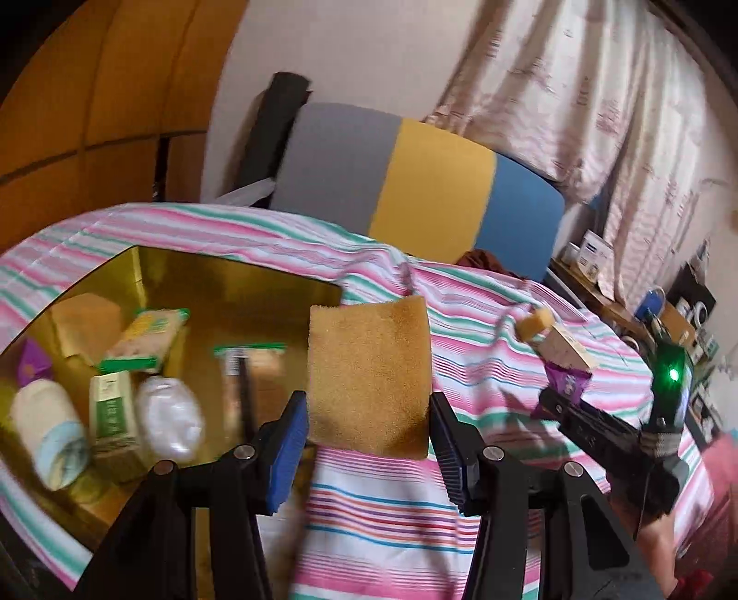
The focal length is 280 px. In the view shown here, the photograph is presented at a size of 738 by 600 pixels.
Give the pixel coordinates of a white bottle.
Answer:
(46, 429)

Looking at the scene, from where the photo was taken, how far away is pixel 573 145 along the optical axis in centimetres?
75.6

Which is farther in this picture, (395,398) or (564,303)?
(564,303)

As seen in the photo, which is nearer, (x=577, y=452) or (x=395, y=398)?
(x=395, y=398)

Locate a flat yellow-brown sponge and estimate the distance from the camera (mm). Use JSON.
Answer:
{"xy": [369, 374], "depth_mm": 129}

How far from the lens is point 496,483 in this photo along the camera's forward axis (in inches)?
2.39

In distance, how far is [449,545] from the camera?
0.133 meters

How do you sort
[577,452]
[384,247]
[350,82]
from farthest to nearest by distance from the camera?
[350,82]
[384,247]
[577,452]

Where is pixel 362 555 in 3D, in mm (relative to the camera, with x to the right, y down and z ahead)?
(-2, 138, 125)

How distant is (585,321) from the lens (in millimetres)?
687

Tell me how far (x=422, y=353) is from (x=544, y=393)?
18.6cm

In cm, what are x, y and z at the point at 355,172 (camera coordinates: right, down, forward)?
(-3.7, -51.2, 86.9)

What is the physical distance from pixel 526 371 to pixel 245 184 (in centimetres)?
111.0

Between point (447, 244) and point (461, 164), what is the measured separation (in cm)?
30.8

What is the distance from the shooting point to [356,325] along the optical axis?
0.454 ft

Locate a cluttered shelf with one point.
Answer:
[668,314]

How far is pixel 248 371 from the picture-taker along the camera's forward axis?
19.6 cm

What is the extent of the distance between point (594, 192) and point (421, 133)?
84.0cm

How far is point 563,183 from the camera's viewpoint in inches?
34.49

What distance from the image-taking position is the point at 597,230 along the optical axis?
105.4cm

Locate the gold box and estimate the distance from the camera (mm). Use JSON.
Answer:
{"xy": [240, 286], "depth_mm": 279}
